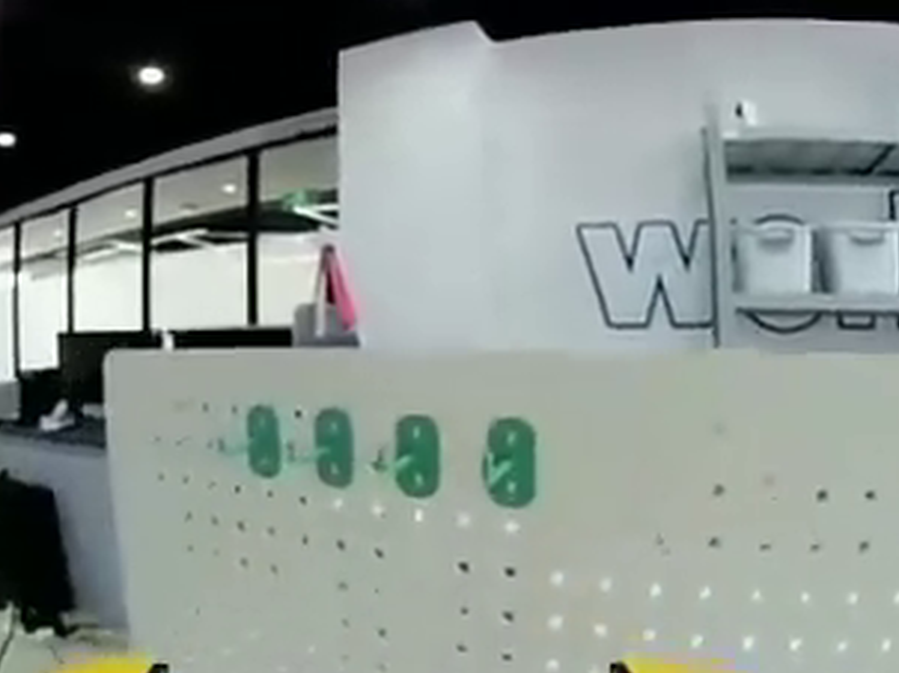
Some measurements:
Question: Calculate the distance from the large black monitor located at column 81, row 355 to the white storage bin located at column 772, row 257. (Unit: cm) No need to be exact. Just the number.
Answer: 287

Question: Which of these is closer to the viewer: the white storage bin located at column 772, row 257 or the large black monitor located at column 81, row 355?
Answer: white storage bin

